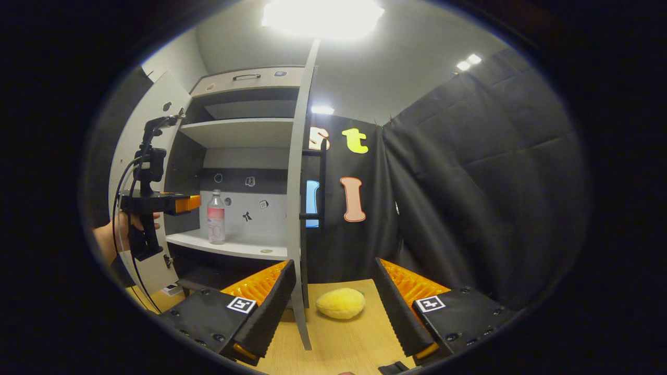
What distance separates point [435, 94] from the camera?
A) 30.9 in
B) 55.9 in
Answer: A) 30.9 in
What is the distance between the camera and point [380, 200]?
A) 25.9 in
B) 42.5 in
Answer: B) 42.5 in
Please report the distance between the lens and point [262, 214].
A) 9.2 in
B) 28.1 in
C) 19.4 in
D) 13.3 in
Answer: B) 28.1 in
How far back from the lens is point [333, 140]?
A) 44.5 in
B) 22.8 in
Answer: A) 44.5 in
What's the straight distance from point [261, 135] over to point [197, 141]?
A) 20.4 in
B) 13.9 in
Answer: B) 13.9 in
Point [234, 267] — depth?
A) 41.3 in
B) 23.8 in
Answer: B) 23.8 in
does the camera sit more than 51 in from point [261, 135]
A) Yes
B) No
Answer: B) No
